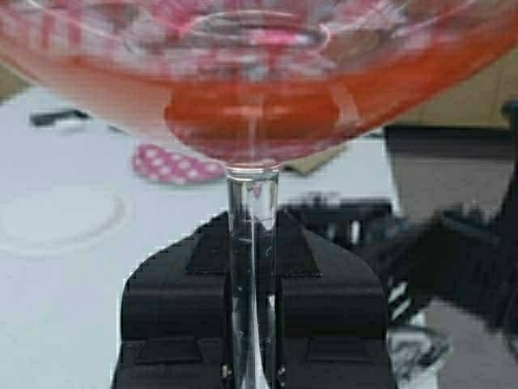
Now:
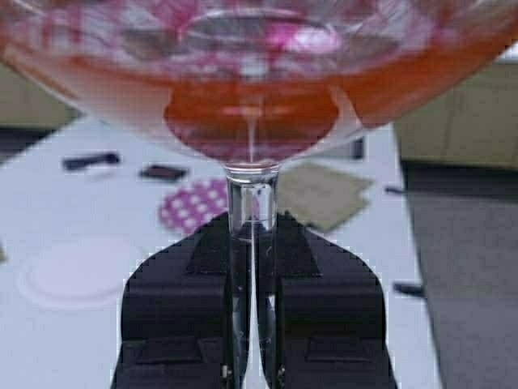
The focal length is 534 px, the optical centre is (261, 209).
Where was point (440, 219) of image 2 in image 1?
[420, 179]
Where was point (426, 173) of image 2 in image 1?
[405, 135]
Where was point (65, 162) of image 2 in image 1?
[32, 118]
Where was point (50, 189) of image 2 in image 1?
[18, 144]
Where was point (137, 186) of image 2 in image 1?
[110, 139]
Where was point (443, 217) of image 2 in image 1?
[423, 178]
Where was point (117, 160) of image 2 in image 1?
[85, 116]
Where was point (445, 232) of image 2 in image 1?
[425, 193]
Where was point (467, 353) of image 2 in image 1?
[450, 307]
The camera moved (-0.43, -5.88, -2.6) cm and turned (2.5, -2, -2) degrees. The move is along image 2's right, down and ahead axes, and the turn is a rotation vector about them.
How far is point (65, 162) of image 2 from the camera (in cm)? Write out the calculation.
In image 1: (32, 118)
Lens distortion: small
Corrected for the turn = (32, 118) rotated by (-2.5, 2, 2) degrees = (58, 135)
Disparity in y = 135 - 162 = -27 px
Pixels from centre = 135 - 209 = -74 px
Depth = (focal length * move down - pixels from centre * move ahead) / disparity = (534 * (-5.88) - (-74) * (-2.6)) / (-27) = (-3139.92 - 192.4) / (-27) = -3332.32 / (-27) = 123.4 cm
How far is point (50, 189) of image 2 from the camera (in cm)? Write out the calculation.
In image 1: (18, 144)
Lens distortion: small
Corrected for the turn = (18, 144) rotated by (-2.5, 2, 2) degrees = (43, 160)
Disparity in y = 160 - 189 = -29 px
Pixels from centre = 160 - 209 = -49 px
Depth = (focal length * move down - pixels from centre * move ahead) / disparity = (534 * (-5.88) - (-49) * (-2.6)) / (-29) = (-3139.92 - 127.4) / (-29) = -3267.32 / (-29) = 112.7 cm
